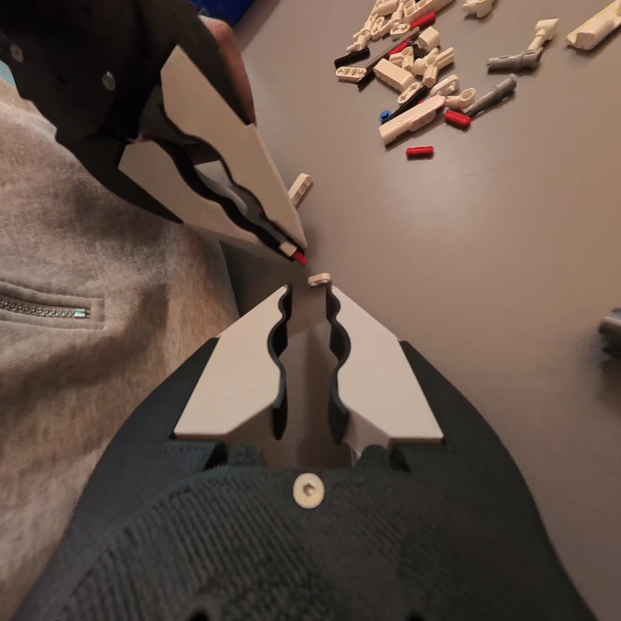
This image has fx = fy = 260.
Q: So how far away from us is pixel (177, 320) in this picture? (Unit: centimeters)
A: About 18.5cm from the camera.
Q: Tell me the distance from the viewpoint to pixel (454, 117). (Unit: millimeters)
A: Its depth is about 148mm.
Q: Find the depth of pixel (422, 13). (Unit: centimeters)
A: It's 18.0cm away.
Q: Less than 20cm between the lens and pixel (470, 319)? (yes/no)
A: yes
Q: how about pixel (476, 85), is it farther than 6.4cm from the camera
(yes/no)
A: yes
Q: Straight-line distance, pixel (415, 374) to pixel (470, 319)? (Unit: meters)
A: I'd say 0.063m.
